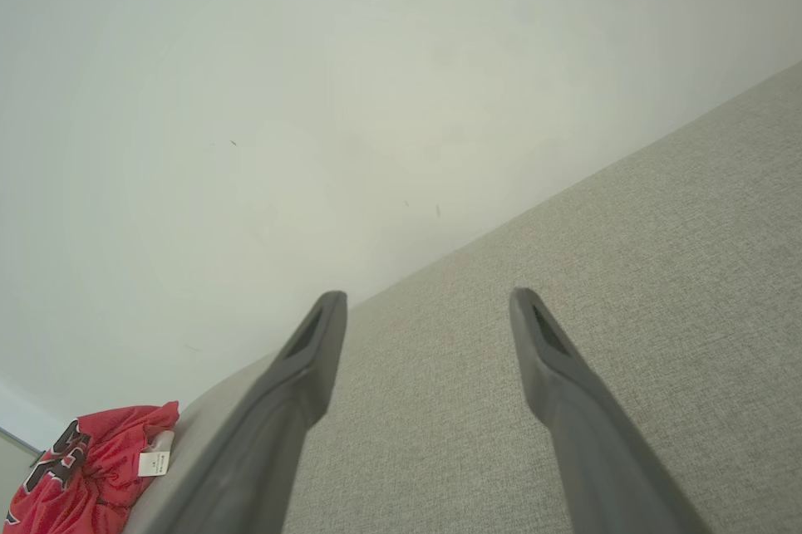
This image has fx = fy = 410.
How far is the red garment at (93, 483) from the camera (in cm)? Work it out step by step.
True span ~ 11.0 cm
Edge pixels: (41, 455), (131, 505)
Span in the image = sqrt((131 - 41)**2 + (505 - 455)**2) = 103 px
Depth = focal length * true span / span in the image = 410 * 11.0 / 103 = 43.8 cm
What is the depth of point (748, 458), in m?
0.15
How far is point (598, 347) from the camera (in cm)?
23.3
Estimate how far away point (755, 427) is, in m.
0.16
